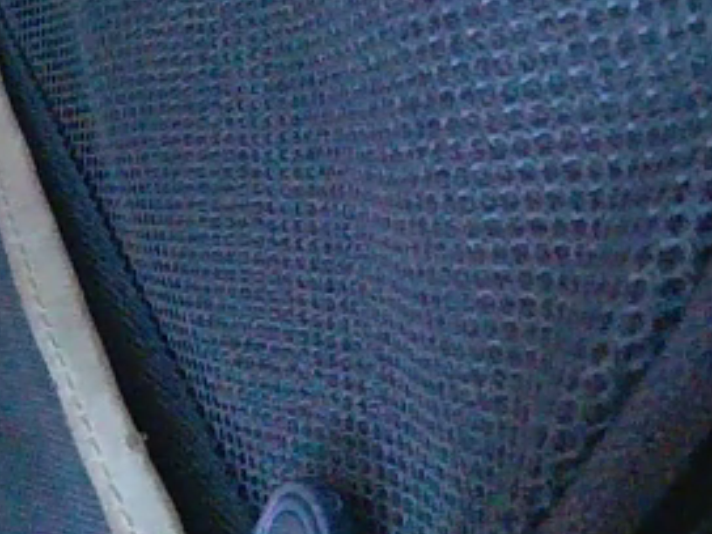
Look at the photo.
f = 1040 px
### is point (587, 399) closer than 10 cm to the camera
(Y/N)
Y

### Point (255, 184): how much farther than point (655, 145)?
~4.5 cm

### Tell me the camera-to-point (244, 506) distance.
~12.1 cm

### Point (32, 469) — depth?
~15.8 cm

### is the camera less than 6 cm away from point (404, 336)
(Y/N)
N

